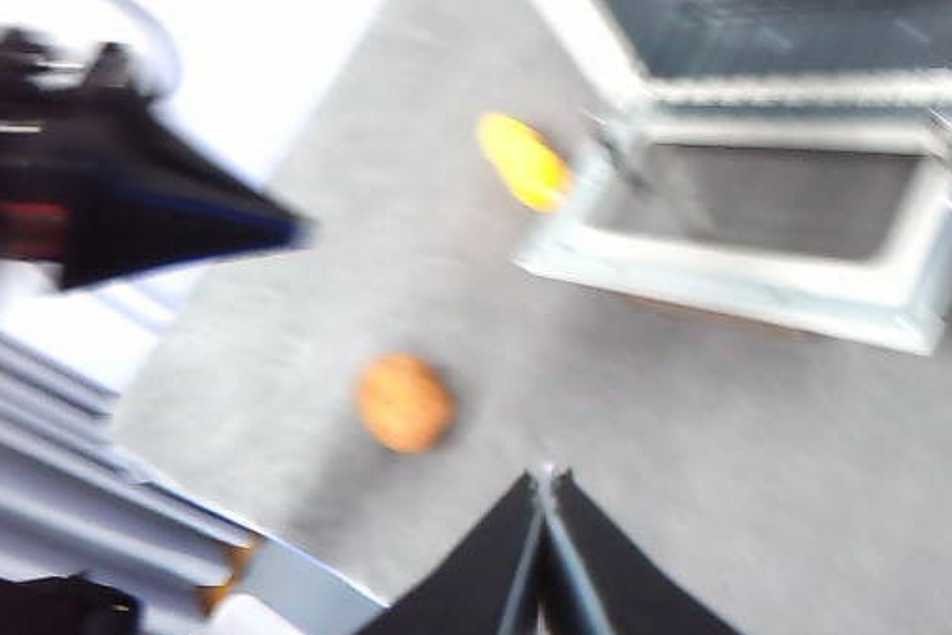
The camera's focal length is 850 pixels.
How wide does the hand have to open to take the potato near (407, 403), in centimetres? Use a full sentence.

The span of the potato near (407, 403) from edge to edge is 7.7 cm.

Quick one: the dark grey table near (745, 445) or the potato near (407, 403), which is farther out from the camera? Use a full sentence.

Between the potato near (407, 403) and the dark grey table near (745, 445), the object deeper in the scene is the potato.

